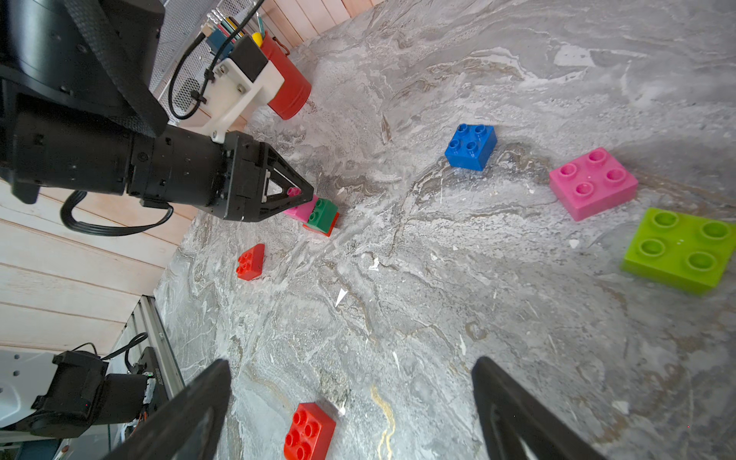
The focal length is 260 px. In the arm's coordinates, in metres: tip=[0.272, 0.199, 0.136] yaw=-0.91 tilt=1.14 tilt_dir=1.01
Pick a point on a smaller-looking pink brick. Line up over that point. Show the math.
Smaller-looking pink brick: pixel (591, 184)
Spot straight below the gripper: (461, 387)
Offset right in the picture ≈ 0.111 m
Offset up in the picture ≈ 0.104 m
Picture right, in the arm's axes = (cos(yaw), sin(yaw)) = (cos(-0.91), sin(-0.91)) = (0.614, -0.790)
Picture up, in the arm's axes = (-sin(yaw), cos(yaw)) = (0.790, 0.614)
Move = offset right × picture right + offset up × picture up = 0.111 × (0.614, -0.790) + 0.104 × (0.790, 0.614) = (0.150, -0.024) m
Target = tip + move = (0.272, 0.199) + (0.150, -0.024) = (0.422, 0.175) m
Distance to move = √(0.150² + (-0.024)²) = 0.152 m
Already lined up (within 0.02 m)? 0.152 ≥ 0.02, so no
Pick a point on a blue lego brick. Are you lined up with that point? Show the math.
Blue lego brick: pixel (473, 141)
Spot straight below the gripper: (461, 387)
Offset right in the picture ≈ 0.055 m
Offset up in the picture ≈ 0.177 m
Picture right, in the arm's axes = (cos(yaw), sin(yaw)) = (cos(-0.91), sin(-0.91)) = (0.614, -0.790)
Picture up, in the arm's axes = (-sin(yaw), cos(yaw)) = (0.790, 0.614)
Move = offset right × picture right + offset up × picture up = 0.055 × (0.614, -0.790) + 0.177 × (0.790, 0.614) = (0.174, 0.065) m
Target = tip + move = (0.272, 0.199) + (0.174, 0.065) = (0.446, 0.264) m
Distance to move = √(0.174² + 0.065²) = 0.186 m
Lined up (within 0.02 m)? 0.186 ≥ 0.02, so no
